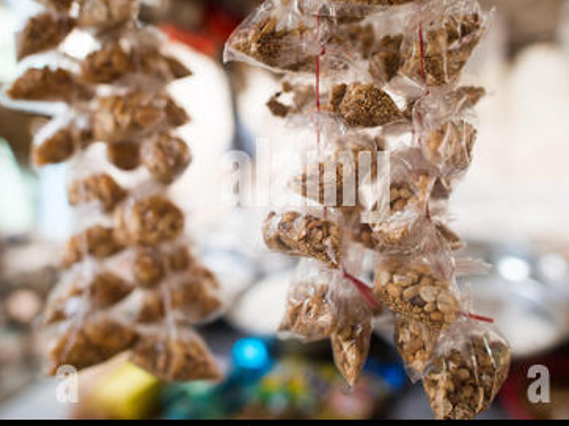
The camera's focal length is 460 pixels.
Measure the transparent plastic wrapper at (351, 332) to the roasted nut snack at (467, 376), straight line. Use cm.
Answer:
About 8.3 centimetres apart.
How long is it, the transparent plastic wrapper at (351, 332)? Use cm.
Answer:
Approximately 7.5 centimetres.
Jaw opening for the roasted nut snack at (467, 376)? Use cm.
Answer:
Looks like 4.9 centimetres.
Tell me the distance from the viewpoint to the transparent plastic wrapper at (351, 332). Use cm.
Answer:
It's about 32.7 centimetres away.
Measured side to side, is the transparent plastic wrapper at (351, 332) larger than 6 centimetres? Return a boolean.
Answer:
False
